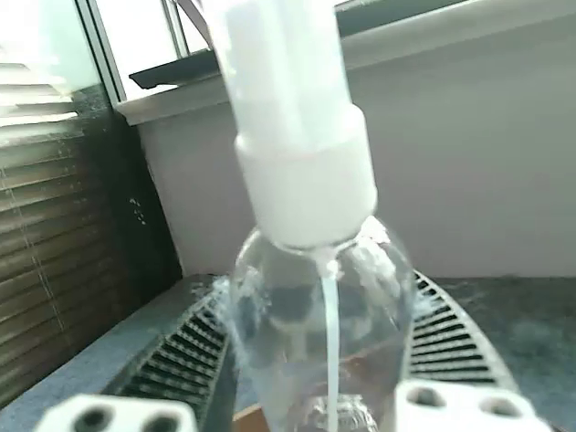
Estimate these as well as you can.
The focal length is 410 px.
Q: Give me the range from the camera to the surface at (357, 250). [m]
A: 0.097m.
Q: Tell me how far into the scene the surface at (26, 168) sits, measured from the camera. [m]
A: 0.494m from the camera.
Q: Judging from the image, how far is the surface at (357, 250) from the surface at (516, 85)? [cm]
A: roughly 36.0cm
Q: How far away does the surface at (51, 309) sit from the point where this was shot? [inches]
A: Looks like 20.0in.
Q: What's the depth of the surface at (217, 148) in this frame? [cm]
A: Approximately 55.8cm.
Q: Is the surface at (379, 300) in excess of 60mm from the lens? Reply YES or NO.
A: YES.
